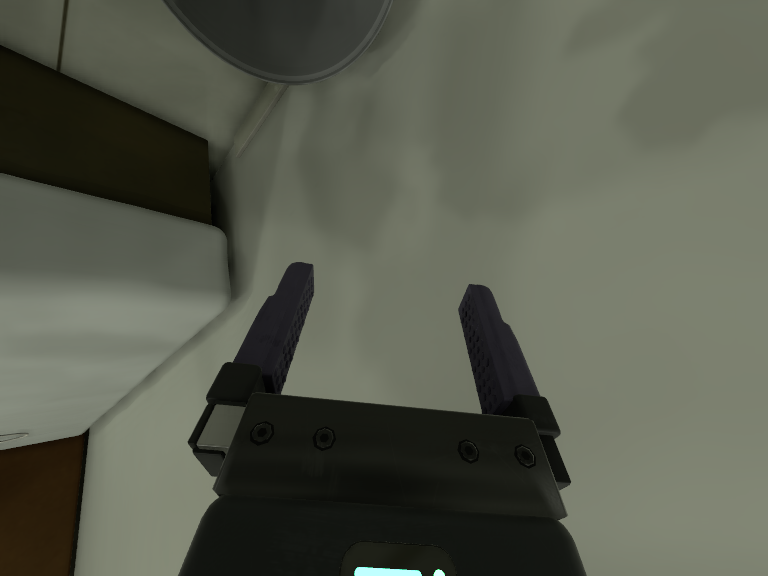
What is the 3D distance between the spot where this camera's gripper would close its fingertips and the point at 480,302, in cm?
4.0

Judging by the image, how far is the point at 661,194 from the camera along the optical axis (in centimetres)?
19.0

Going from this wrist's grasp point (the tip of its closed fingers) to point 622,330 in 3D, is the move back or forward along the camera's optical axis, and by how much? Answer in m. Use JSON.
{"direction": "forward", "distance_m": 0.064}

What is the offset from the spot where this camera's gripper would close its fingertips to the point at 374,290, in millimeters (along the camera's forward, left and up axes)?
(215, 14, -3)

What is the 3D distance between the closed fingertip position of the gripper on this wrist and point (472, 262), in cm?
16.3

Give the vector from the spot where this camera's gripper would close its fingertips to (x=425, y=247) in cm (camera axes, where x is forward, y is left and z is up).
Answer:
(17.5, -4.2, 4.3)

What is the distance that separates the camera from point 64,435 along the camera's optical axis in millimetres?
1431

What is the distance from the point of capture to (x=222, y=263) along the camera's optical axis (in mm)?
550

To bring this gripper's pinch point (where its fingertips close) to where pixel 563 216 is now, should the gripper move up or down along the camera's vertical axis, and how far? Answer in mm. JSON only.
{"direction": "up", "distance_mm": 56}

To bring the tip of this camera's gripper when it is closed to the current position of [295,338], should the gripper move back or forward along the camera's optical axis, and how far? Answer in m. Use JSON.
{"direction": "back", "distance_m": 0.025}

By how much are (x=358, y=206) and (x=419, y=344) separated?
0.202 metres

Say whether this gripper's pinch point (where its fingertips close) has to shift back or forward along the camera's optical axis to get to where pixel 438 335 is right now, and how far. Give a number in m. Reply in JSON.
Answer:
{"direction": "forward", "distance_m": 0.153}

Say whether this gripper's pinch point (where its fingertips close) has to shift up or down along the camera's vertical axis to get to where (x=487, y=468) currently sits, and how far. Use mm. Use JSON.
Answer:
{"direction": "down", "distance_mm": 38}

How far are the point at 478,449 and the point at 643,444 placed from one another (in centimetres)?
19.7

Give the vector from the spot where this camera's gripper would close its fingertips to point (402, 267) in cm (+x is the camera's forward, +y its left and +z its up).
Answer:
(19.2, -1.8, 2.3)

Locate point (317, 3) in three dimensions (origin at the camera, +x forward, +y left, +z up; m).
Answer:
(0.393, 0.092, 0.393)

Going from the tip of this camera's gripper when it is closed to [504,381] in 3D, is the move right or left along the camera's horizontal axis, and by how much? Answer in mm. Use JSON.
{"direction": "right", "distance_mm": 36}

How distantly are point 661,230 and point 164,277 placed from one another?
1.981 feet

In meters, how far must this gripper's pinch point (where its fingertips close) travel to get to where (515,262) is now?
0.160

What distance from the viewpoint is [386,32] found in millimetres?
387
